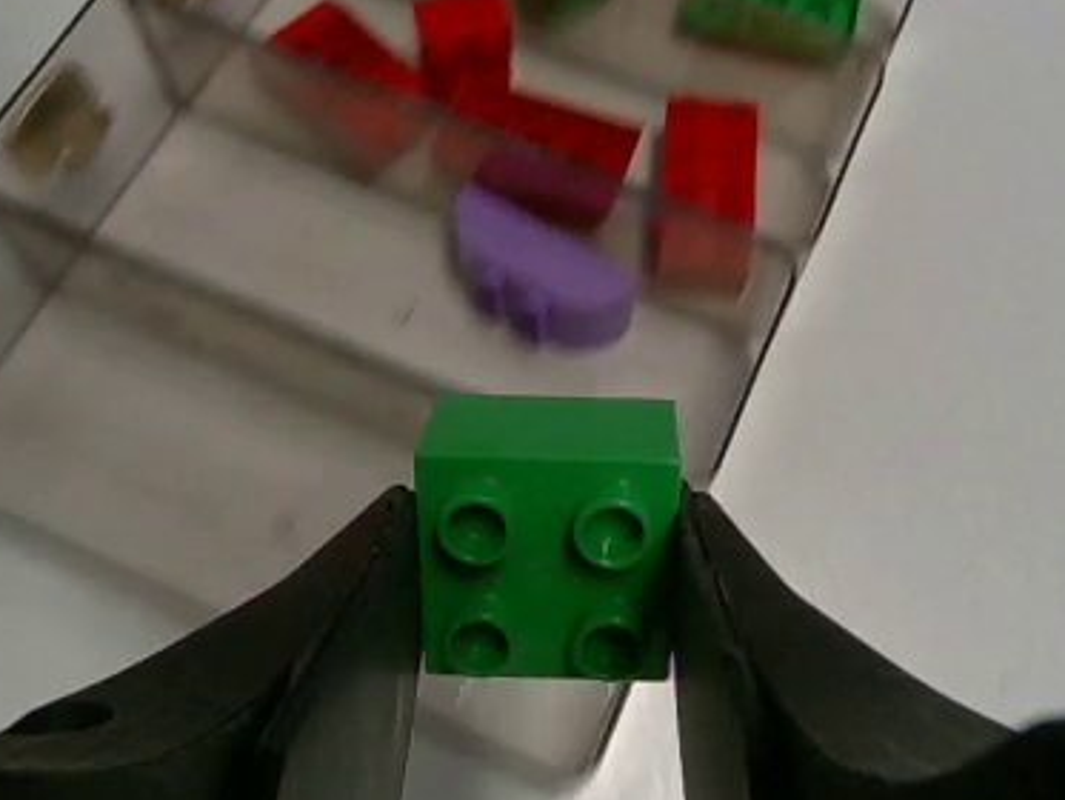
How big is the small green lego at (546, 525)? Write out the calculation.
True span ≈ 3.4 cm
Edge pixels: (544, 674), (549, 397)
Span in pixels = √((549 - 544)² + (674 - 397)²) = 277 px
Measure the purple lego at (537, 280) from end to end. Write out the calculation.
True span ≈ 5.9 cm
Edge pixels: (456, 237), (625, 327)
Span in pixels = √((625 - 456)² + (327 - 237)²) = 191 px
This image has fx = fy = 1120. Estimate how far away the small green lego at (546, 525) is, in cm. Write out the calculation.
Distance from the camera = focal length × true span / span in pixels = 1120 × 3.4 / 277 = 13.7 cm
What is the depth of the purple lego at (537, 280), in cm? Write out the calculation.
Distance from the camera = focal length × true span / span in pixels = 1120 × 5.9 / 191 = 34.6 cm
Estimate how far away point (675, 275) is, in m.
0.35
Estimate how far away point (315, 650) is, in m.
0.09
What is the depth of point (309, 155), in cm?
38.6
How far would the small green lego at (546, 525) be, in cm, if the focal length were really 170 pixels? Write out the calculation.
Distance from the camera = focal length × true span / span in pixels = 170 × 3.4 / 277 = 2.1 cm
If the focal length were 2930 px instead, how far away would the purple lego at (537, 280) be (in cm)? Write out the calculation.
Distance from the camera = focal length × true span / span in pixels = 2930 × 5.9 / 191 = 90.5 cm
